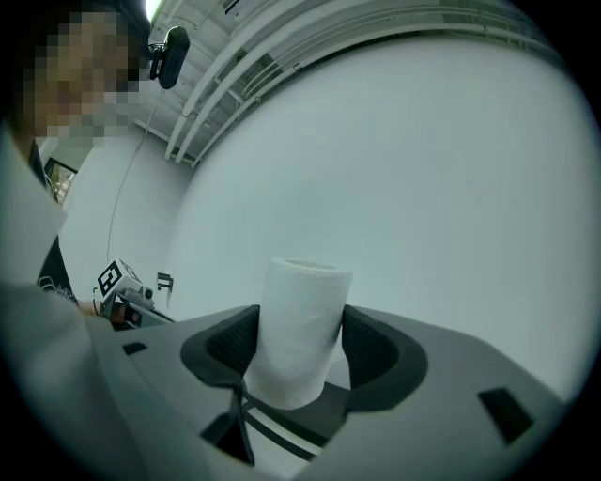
Does the camera see the point at (295, 250) from a shorter distance than the point at (344, 262)? Answer yes or no.
No
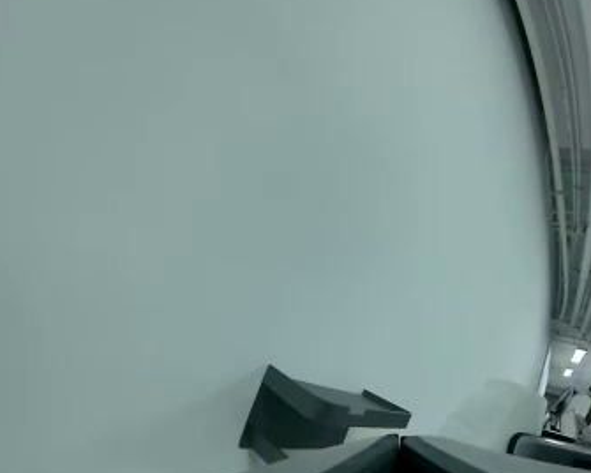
Does the camera see the point at (512, 355) from a shorter distance than the point at (193, 369)? Answer yes or no.
No
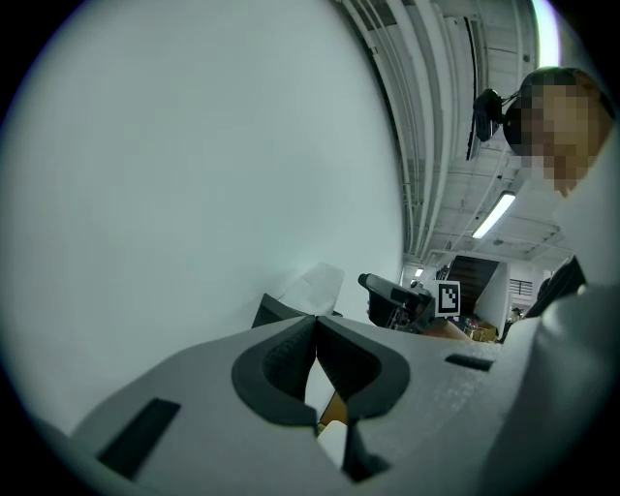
Does the camera see the point at (235, 298) from a shorter distance than the point at (335, 122)? Answer yes or no.
Yes
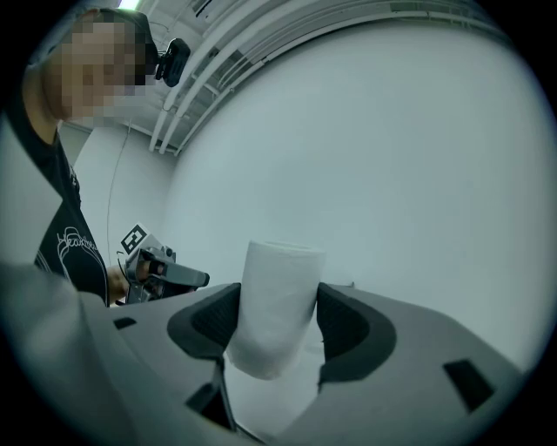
Does the camera see the point at (282, 140) from a shorter distance than the point at (366, 211)? Answer yes or no.
No
